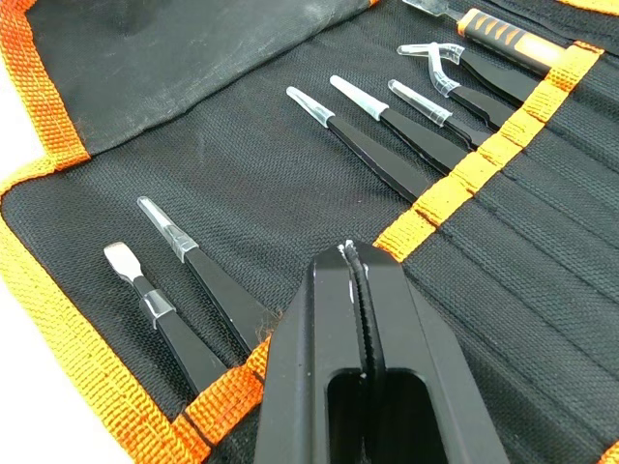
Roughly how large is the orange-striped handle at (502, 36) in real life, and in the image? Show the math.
Actual size ≈ 3.9 cm
Edge pixels: (463, 17), (555, 63)
Size in pixels = √((555 − 463)² + (63 − 17)²) = 103 px
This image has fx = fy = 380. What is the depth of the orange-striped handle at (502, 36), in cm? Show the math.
Depth = focal length × actual size ÷ size in pixels = 380 × 3.9 ÷ 103 = 14.4 cm
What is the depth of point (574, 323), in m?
0.089
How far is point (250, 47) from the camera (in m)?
0.151
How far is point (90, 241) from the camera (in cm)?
11.2
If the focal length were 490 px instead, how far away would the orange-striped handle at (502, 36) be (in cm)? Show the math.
Depth = focal length × actual size ÷ size in pixels = 490 × 3.9 ÷ 103 = 18.6 cm
